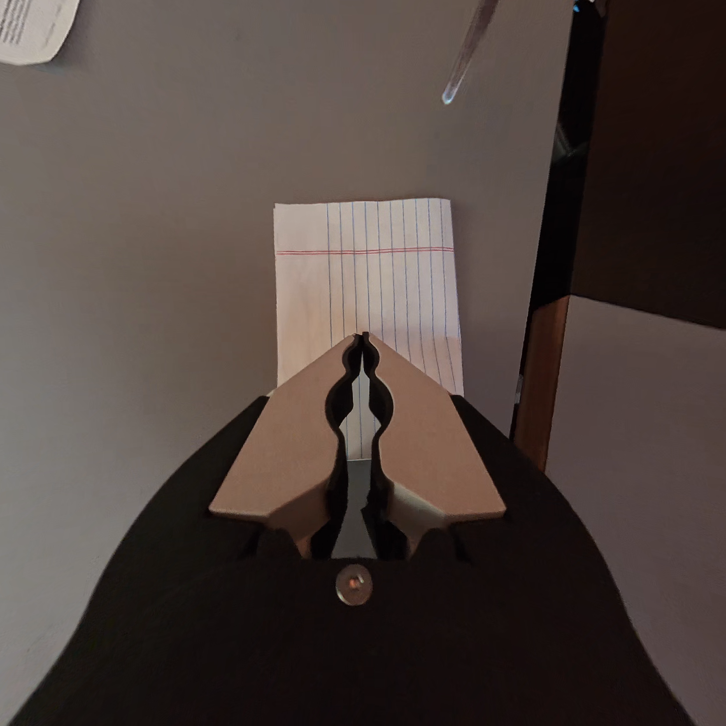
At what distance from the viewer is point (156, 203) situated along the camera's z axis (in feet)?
0.51

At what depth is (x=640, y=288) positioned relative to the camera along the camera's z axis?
0.551 feet

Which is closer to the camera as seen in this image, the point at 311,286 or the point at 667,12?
the point at 311,286

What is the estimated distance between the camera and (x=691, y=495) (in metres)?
0.16

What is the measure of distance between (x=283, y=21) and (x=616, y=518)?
1.023 feet

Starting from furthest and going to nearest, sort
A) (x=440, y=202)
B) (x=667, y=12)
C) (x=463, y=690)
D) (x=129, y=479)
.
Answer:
(x=667, y=12) > (x=440, y=202) > (x=129, y=479) > (x=463, y=690)

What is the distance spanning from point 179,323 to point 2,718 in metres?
0.18

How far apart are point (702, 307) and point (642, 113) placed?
0.379 ft

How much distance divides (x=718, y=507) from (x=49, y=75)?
0.40 meters

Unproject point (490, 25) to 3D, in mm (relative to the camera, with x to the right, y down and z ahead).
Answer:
(72, -191, 179)

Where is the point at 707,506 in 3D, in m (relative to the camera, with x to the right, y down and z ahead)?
(0.174, 0.073, 0.157)

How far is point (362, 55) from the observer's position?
0.565 ft

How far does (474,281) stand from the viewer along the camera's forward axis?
0.16 m

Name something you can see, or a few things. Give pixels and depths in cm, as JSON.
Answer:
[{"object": "printed sheet", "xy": [23, 25], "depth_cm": 16.2}, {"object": "dark brown panel", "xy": [658, 154], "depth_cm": 17.7}, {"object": "tweezers", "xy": [470, 49], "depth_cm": 16.9}]

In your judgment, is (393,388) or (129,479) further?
(129,479)

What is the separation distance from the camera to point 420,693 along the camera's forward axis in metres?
0.04

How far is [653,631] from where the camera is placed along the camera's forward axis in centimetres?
14.9

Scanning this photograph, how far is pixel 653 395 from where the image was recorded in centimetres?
16.2
